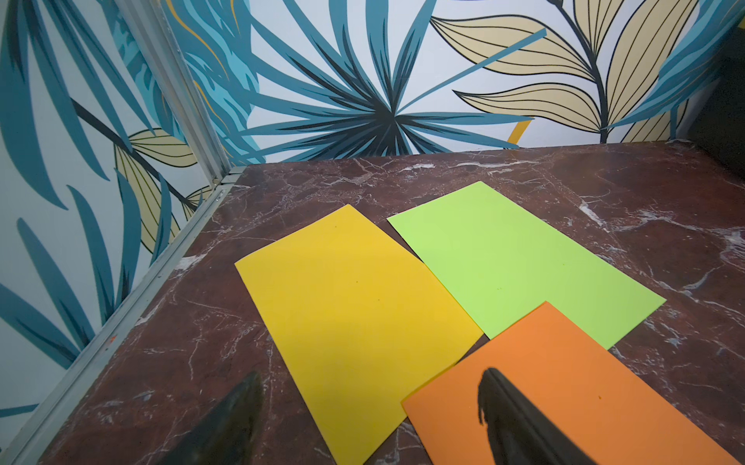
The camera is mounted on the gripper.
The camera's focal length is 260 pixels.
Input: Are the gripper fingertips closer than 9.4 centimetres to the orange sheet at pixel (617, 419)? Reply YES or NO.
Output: NO
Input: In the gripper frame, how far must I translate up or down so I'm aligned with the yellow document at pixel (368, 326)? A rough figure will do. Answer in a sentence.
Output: For the arm to point straight at the yellow document at pixel (368, 326), its up/down shift in the gripper frame is 0.08 metres down.
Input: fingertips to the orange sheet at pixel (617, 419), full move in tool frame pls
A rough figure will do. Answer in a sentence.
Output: The hand-frame displacement from the fingertips to the orange sheet at pixel (617, 419) is 0.15 metres right, 0.08 metres down and 0.03 metres forward.
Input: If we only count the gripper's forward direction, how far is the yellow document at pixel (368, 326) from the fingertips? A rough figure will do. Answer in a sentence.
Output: The fingertips would come level with the yellow document at pixel (368, 326) after a forward move of 0.10 metres.
